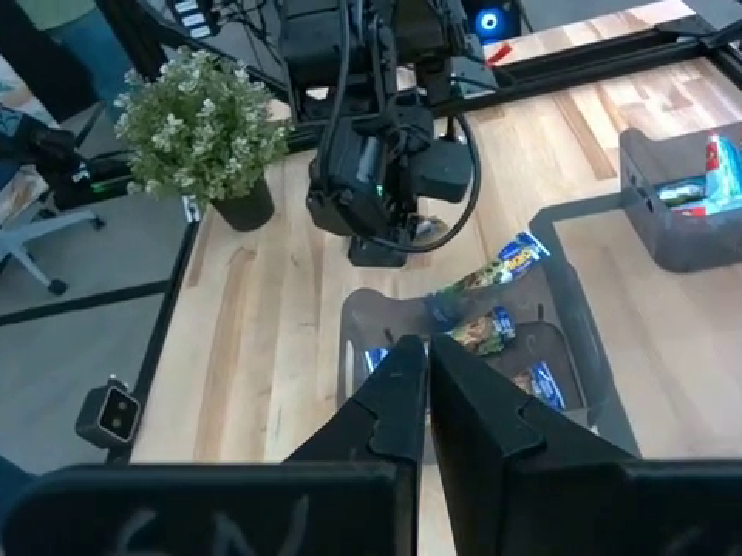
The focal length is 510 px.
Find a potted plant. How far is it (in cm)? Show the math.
Position in the image: (198, 132)
Endpoints: (116, 102), (276, 160)
Apparent size = sqrt((276 - 116)^2 + (160 - 102)^2) = 170 px
Real size: about 17.7 cm
Distance = focal length * real size / apparent size = 510 * 17.7 / 170 = 53.1 cm
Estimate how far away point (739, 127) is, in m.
0.495
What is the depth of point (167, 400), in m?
0.515
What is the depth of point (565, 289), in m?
0.484
